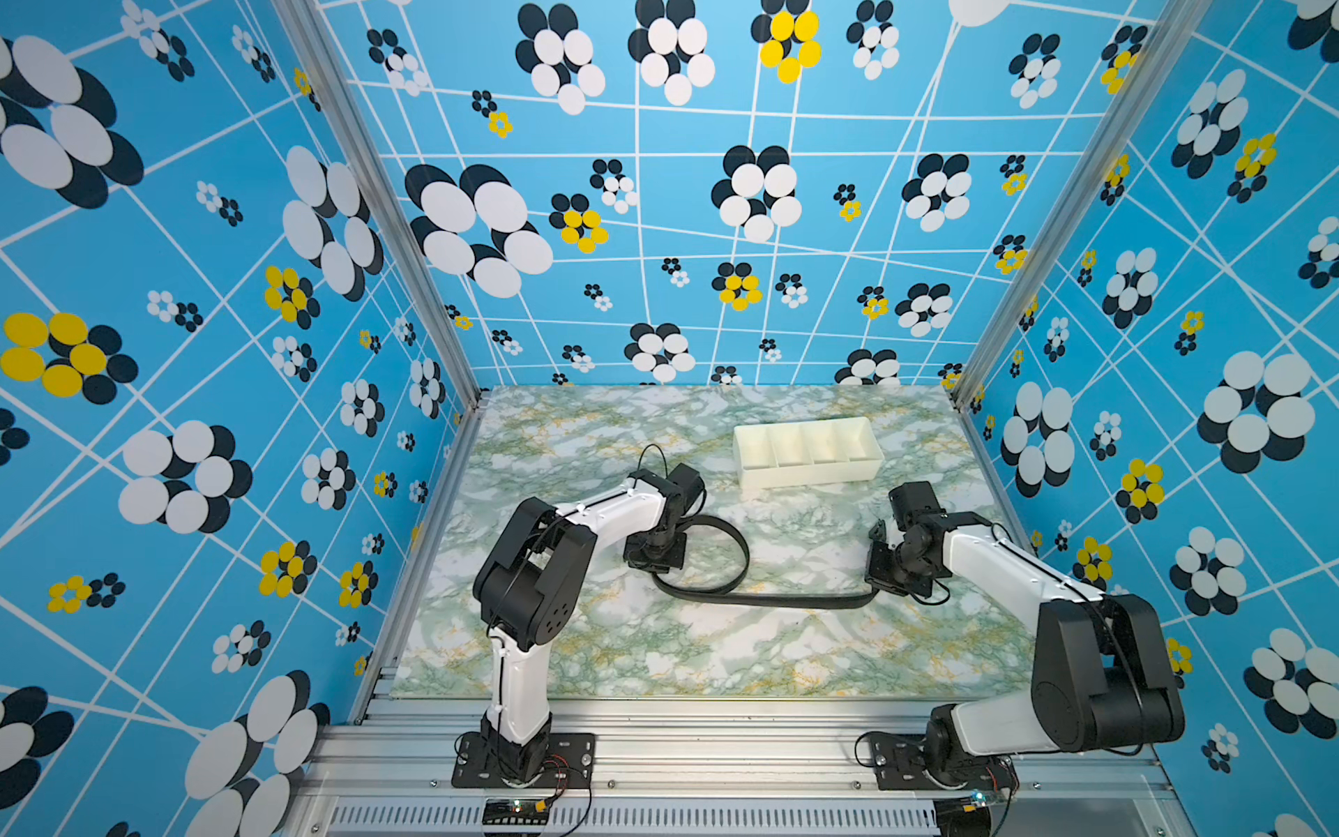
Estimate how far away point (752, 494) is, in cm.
105.8
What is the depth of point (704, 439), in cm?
115.4
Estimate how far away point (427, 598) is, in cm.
92.2
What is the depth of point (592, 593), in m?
0.921
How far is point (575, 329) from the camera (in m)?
1.133
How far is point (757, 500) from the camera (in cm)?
104.5
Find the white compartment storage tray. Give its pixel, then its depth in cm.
(816, 451), 111.9 cm
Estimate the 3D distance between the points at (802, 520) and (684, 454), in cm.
28.5
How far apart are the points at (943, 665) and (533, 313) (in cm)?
101.8
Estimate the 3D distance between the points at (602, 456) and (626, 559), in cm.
32.2
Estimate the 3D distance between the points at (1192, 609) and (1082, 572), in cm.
18.8
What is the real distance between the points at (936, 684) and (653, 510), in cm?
55.5
